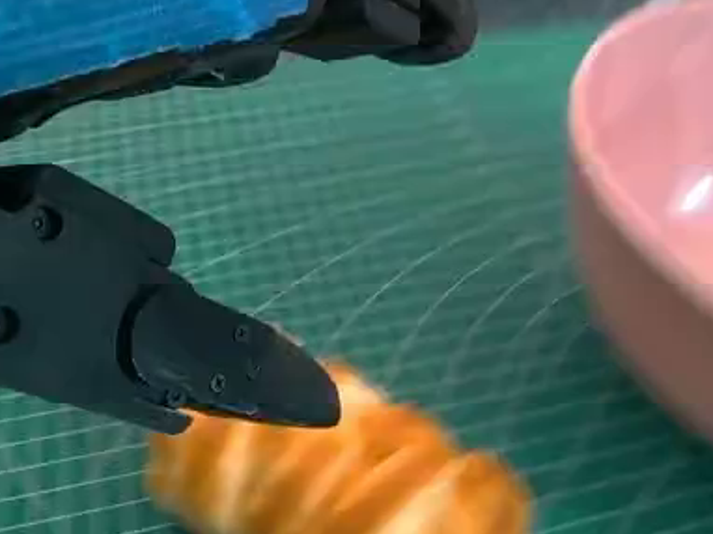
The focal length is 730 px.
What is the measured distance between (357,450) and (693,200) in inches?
7.14

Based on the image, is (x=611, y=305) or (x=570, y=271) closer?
(x=611, y=305)

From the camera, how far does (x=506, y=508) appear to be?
198 millimetres

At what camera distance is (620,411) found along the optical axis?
0.258 metres

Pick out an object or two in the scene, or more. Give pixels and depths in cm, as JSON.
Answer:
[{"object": "long roll", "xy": [348, 514], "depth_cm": 18.6}]

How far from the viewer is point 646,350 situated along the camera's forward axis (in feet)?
0.672

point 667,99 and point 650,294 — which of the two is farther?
point 667,99

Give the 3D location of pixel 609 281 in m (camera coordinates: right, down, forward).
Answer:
(0.071, 0.004, 0.210)

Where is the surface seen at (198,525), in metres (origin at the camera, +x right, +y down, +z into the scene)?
(-0.045, 0.073, 0.210)

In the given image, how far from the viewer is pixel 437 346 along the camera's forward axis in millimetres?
272

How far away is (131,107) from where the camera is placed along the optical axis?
1.189 ft

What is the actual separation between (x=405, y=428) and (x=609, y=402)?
94 millimetres

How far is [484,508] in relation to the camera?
19.4 centimetres

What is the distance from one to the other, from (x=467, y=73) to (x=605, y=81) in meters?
0.166

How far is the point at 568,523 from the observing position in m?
0.230

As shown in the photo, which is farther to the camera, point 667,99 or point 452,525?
point 667,99

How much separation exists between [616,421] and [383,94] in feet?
0.664

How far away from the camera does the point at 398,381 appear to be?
0.858ft
